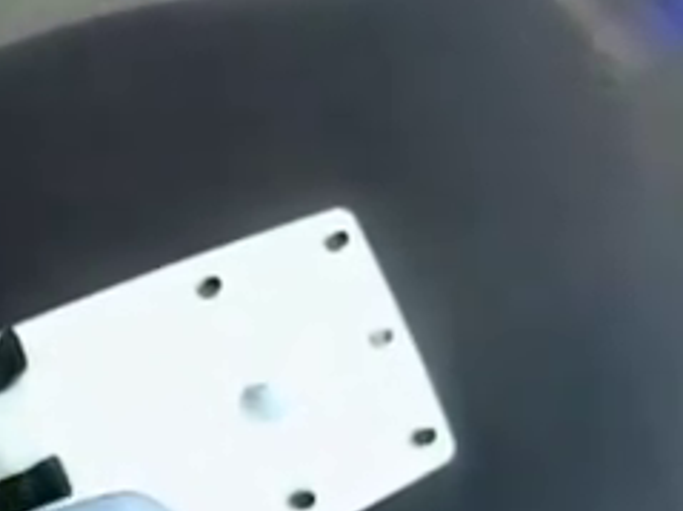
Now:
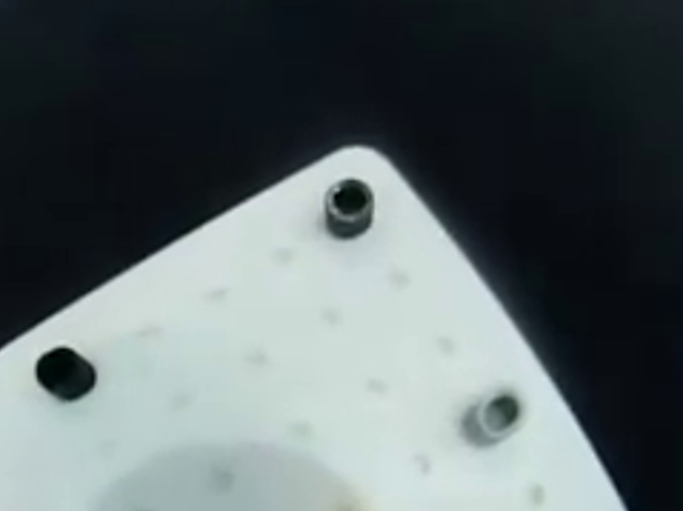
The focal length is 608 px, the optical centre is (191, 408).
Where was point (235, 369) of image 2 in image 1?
[280, 302]
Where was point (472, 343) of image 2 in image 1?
[375, 310]
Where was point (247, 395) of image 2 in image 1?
[284, 314]
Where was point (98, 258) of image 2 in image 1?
[212, 234]
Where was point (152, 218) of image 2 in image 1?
[240, 220]
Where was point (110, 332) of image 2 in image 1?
[223, 274]
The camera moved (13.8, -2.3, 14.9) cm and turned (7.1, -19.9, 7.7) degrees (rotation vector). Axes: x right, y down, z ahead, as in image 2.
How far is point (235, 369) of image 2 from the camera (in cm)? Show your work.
In image 1: (280, 302)
Lens distortion: small
With the camera's turn undone = (280, 302) rotated by (-7.1, 19.9, -7.7) degrees = (501, 344)
Shift in x = 501 - 235 = 266 px
Pixels from centre = 501 - 191 = 310 px
Depth = (focal length * move right - pixels from centre * move ahead) / shift = (608 * 13.8 - 310 * 14.9) / 266 = (8390.4 - 4619) / 266 = 3771.4 / 266 = 14.2 cm
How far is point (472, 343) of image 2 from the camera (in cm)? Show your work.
In image 1: (375, 310)
Lens distortion: too large to triangulate
Depth by eye ~ 13.0 cm
